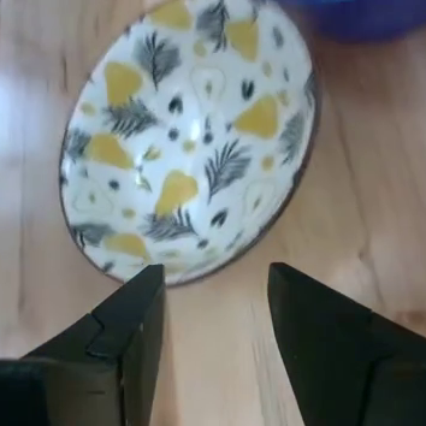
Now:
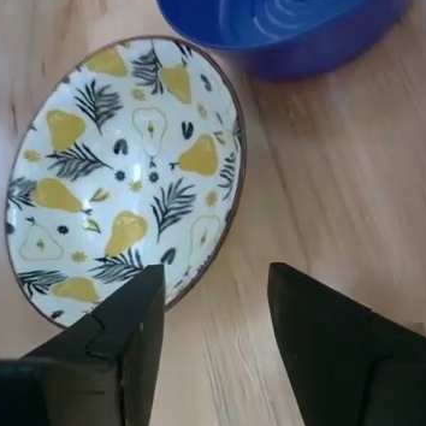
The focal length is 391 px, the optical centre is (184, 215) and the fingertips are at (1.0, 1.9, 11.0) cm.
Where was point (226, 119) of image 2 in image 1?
[296, 78]
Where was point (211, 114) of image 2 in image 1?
[277, 73]
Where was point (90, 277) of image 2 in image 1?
[140, 234]
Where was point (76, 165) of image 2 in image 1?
[130, 121]
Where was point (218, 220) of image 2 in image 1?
[274, 185]
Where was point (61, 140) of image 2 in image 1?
[118, 94]
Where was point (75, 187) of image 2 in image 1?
[128, 143]
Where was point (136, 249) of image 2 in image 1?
[186, 210]
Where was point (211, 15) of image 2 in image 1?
out of view
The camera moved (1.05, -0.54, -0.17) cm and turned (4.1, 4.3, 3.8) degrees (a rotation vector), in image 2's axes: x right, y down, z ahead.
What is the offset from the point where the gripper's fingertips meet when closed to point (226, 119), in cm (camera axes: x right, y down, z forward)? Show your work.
Same point in image 1: (296, 78)
Lens distortion: small
Corrected for the turn = (296, 78) rotated by (-4.1, -4.3, -3.8) degrees = (255, 105)
Shift in x = 255 − 226 = 29 px
Pixels from centre = 255 − 184 = 71 px
Depth = (focal length × move right − pixels from centre × move ahead) / shift = (391 × 1.05 − 71 × (-0.17)) / 29 = (410.55 − (-12.07)) / 29 = 422.62 / 29 = 14.6 cm
Right of the camera = (x − centre x) × depth / focal length = (226 − 184) × 14.6 / 391 = 1.6 cm
Down from the camera = (y − centre y) × depth / focal length = (119 − 215) × 14.6 / 391 = -3.6 cm
From the fingertips = (right, down, depth) − fingertips = (1.6, -3.6, 14.6) − (1.0, 1.9, 11.0) = (0.6, -5.5, 3.6) cm
Between the fingers? no
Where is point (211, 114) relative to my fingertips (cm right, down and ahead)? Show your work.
Same point in image 1: (277, 73)
Lens distortion: small
Corrected for the turn = (277, 73) rotated by (-4.1, -4.3, -3.8) degrees = (236, 101)
Shift in x = 236 − 211 = 25 px
Pixels from centre = 236 − 184 = 52 px
Depth = (focal length × move right − pixels from centre × move ahead) / shift = (391 × 1.05 − 52 × (-0.17)) / 25 = (410.55 − (-8.84)) / 25 = 419.39 / 25 = 16.8 cm
Right of the camera = (x − centre x) × depth / focal length = (211 − 184) × 16.8 / 391 = 1.2 cm
Down from the camera = (y − centre y) × depth / focal length = (114 − 215) × 16.8 / 391 = -4.3 cm
From the fingertips = (right, down, depth) − fingertips = (1.2, -4.3, 16.8) − (1.0, 1.9, 11.0) = (0.2, -6.2, 5.8) cm
Between the fingers? no
